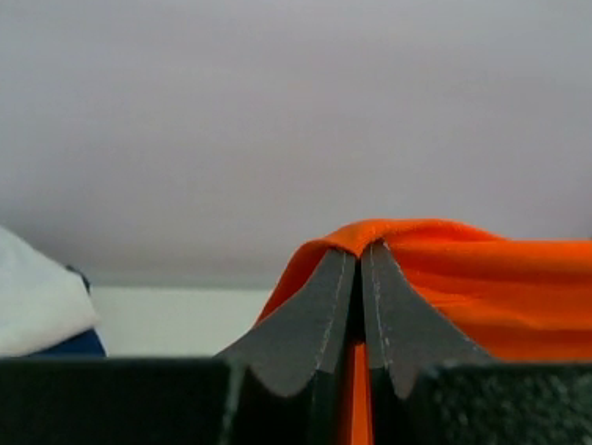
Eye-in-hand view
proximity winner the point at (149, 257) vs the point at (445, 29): The point at (445, 29)
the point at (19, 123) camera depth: 75.0 cm
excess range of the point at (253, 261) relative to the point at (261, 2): 25.3 cm
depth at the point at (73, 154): 79.1 cm
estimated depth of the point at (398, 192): 95.4 cm
